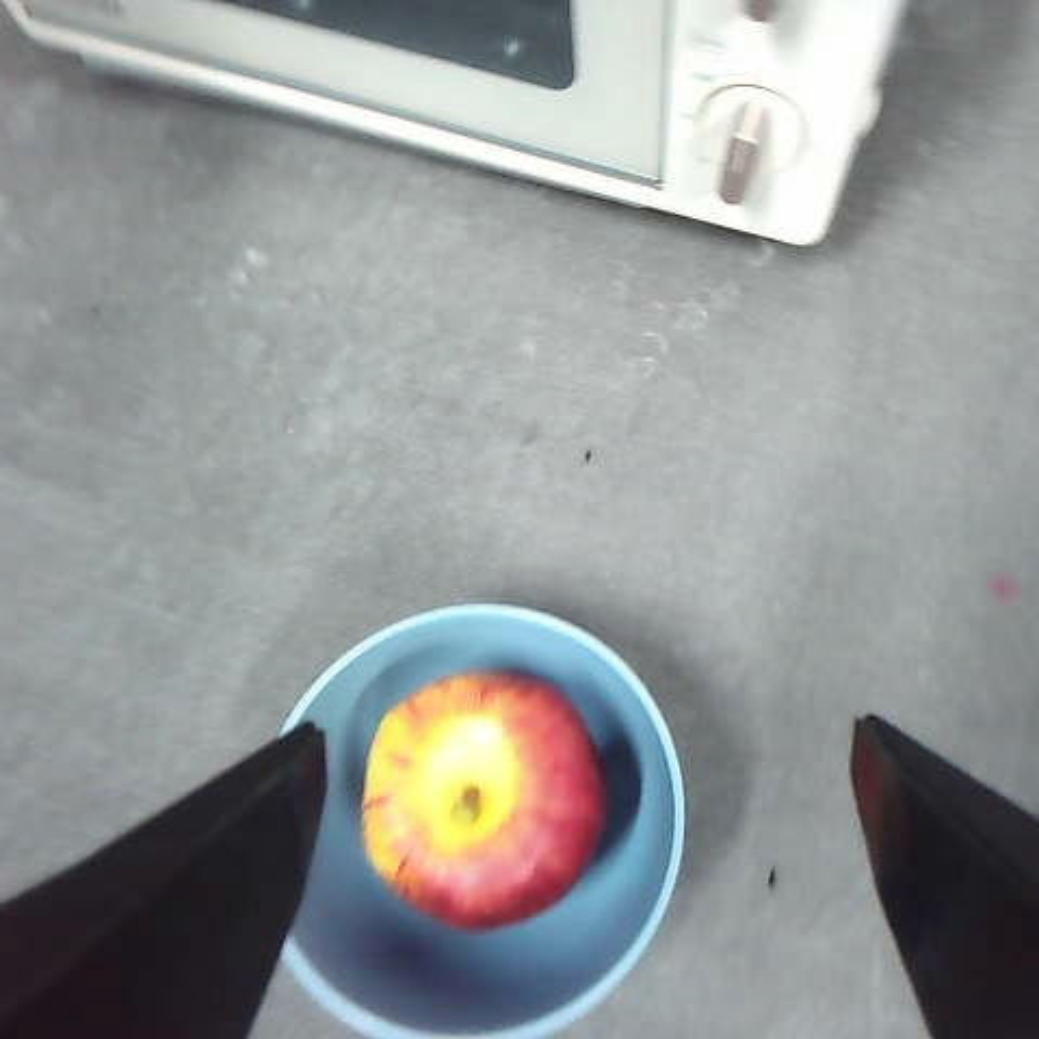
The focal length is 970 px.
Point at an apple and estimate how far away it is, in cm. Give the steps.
Pixel: (481, 812)
Endpoints: (483, 674), (483, 927)
Size in the image = 927 - 674 = 253 px
Physical size: about 6.7 cm
Depth = focal length * physical size / size in the image = 970 * 6.7 / 253 = 25.7 cm
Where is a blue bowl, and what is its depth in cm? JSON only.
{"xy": [401, 975], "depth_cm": 28.3}
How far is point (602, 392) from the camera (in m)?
0.388
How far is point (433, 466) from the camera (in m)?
0.377
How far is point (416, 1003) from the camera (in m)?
0.270
